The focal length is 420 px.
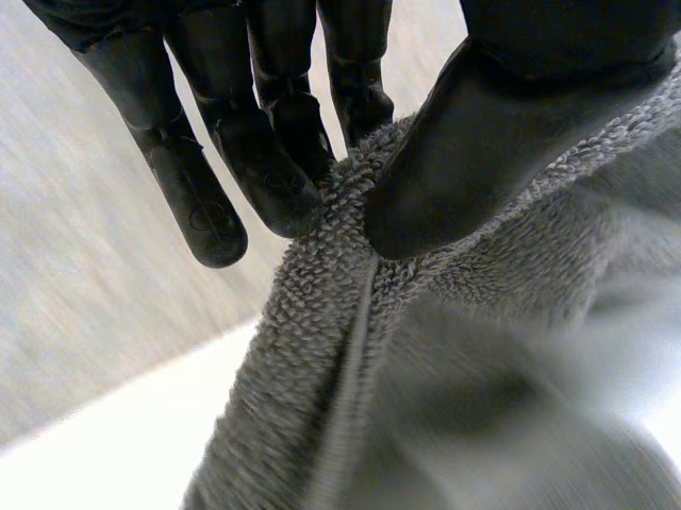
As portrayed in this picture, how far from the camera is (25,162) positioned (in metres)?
0.466

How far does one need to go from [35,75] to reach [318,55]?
377mm

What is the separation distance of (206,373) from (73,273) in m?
0.197

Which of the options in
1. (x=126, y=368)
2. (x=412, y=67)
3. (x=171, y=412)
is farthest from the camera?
(x=412, y=67)

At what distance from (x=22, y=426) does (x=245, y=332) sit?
0.273m

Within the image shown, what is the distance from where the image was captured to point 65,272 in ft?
1.602

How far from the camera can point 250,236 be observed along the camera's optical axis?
0.604 m

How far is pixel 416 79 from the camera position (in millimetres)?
753

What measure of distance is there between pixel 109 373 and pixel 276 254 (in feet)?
0.873

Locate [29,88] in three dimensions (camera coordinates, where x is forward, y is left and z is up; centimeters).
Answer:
(46.6, 35.2, 19.2)

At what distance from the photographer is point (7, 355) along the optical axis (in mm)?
463

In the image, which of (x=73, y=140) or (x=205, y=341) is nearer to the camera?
(x=73, y=140)

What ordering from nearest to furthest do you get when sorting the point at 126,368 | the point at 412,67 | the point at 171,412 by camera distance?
the point at 171,412
the point at 126,368
the point at 412,67

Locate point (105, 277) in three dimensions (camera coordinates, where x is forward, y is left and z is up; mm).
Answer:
(510, 290, -24)

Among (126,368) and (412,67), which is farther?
(412,67)

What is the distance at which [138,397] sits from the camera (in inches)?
19.94

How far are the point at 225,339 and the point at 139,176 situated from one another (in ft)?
0.800

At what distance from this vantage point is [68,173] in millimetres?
488

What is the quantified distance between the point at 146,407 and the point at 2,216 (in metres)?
0.266

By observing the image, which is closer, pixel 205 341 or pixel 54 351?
pixel 54 351

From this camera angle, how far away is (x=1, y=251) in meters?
0.457

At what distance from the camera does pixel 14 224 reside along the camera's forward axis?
0.463 m

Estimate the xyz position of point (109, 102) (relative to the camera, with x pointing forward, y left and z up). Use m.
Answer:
(0.507, 0.285, 0.192)
